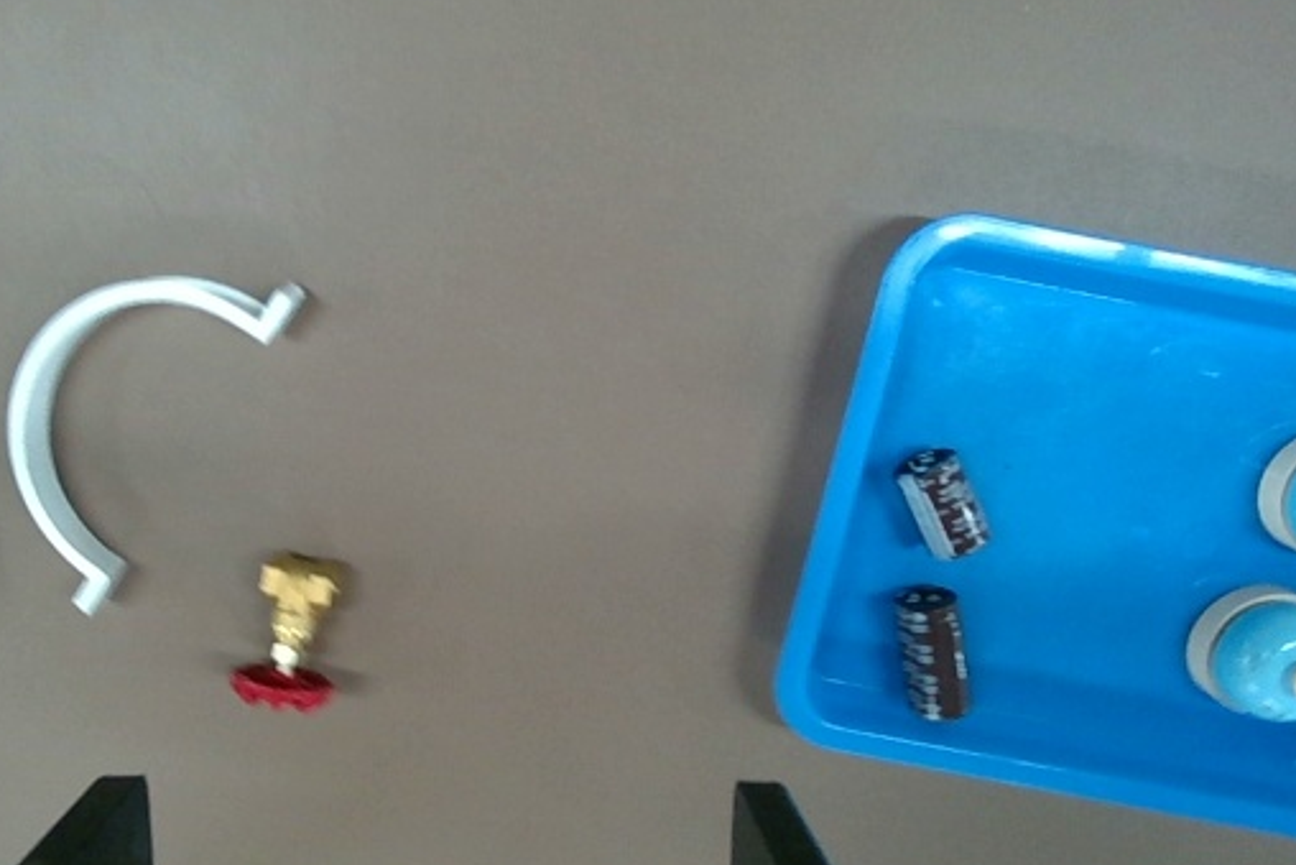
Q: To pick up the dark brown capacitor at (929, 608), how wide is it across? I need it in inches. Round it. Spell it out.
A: one inch
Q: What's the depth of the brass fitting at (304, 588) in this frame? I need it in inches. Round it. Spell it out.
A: nineteen inches
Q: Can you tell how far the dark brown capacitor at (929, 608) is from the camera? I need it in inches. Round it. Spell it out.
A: nineteen inches
